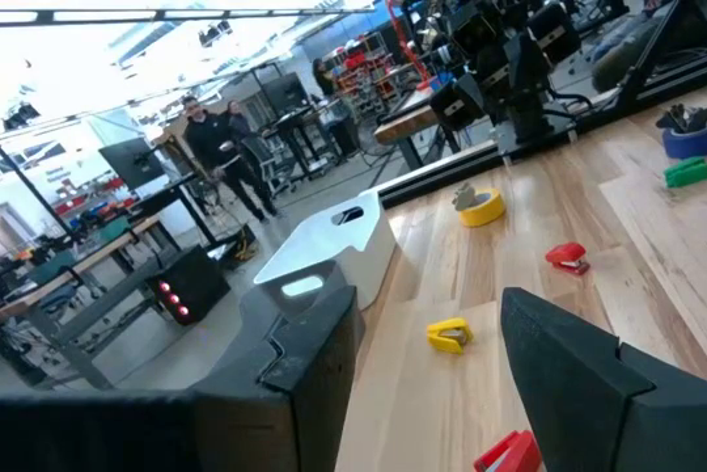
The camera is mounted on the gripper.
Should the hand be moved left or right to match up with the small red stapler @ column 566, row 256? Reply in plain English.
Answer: Relative to my fingers, the small red stapler @ column 566, row 256 is on my right.
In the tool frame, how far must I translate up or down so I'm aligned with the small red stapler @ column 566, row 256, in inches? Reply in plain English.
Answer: In the tool frame, the vertical correction needed to align with the small red stapler @ column 566, row 256 is 3.7 in down.
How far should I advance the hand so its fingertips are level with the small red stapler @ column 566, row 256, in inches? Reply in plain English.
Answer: Counting only the direction the gripper points, the small red stapler @ column 566, row 256 is ahead of the jaw tips by 10.8 in.
